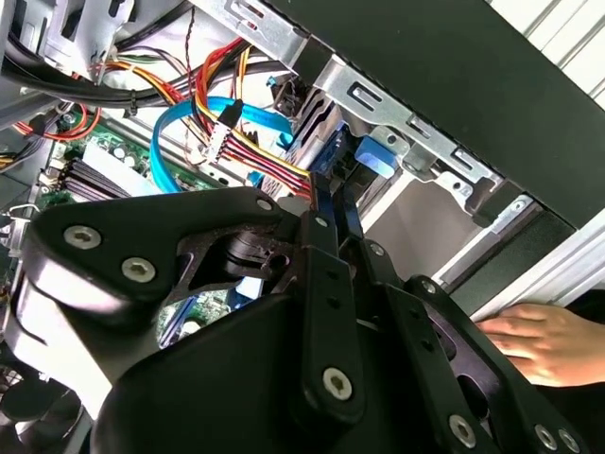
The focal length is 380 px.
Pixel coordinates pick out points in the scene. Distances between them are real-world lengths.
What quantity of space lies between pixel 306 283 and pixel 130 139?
270mm

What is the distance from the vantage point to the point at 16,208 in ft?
1.001

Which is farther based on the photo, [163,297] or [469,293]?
[469,293]

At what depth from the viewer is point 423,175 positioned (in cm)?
16.1

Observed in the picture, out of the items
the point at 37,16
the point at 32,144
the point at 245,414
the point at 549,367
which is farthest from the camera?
the point at 549,367

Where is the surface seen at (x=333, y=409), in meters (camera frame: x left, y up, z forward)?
(-0.005, -0.029, 0.060)

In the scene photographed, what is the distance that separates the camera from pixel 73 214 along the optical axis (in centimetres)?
7.4

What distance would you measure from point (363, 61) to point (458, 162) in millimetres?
54

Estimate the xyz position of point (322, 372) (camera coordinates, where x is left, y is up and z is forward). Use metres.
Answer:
(-0.004, -0.026, 0.065)

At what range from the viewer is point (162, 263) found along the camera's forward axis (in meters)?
0.075

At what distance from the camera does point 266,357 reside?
0.072 metres

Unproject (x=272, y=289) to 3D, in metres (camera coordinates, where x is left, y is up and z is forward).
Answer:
(0.009, -0.020, 0.116)

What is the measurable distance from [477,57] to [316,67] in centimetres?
5.2

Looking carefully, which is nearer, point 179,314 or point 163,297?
point 163,297

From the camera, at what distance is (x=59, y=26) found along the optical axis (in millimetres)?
212

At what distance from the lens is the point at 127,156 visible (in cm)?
29.8

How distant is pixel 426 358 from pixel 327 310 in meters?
0.024

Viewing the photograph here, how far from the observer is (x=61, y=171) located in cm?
29.3

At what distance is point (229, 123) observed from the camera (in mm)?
144

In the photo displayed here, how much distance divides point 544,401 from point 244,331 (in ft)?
0.248

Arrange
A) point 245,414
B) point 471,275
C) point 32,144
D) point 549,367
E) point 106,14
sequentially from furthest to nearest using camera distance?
point 549,367 > point 32,144 > point 106,14 > point 471,275 > point 245,414

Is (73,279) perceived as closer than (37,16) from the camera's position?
Yes

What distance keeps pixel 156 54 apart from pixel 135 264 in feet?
0.770
